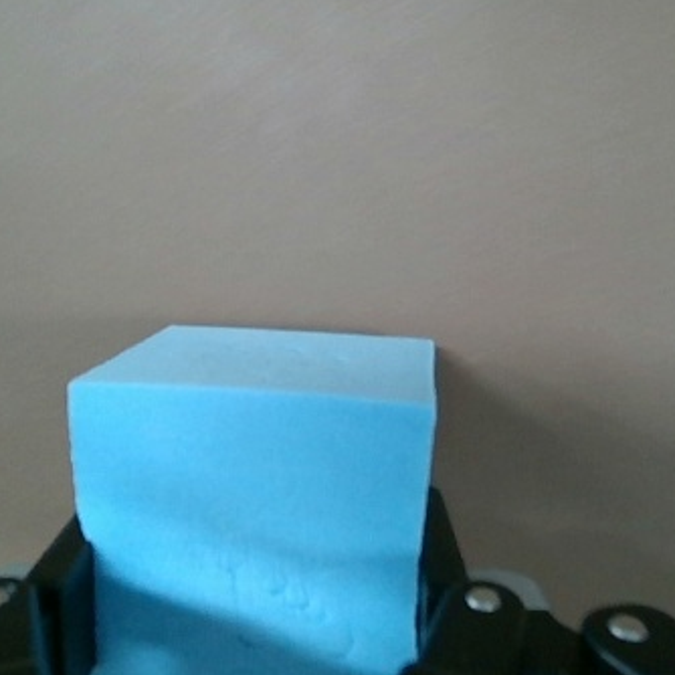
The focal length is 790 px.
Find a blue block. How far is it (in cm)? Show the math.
Location: (251, 461)
Endpoints: (81, 525), (421, 525)
Apparent size = 421 − 81 = 340 px
Actual size ≈ 5.8 cm
Depth = focal length × actual size ÷ apparent size = 790 × 5.8 ÷ 340 = 13.5 cm
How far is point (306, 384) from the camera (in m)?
0.134
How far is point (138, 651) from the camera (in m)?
0.134
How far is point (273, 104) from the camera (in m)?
0.199
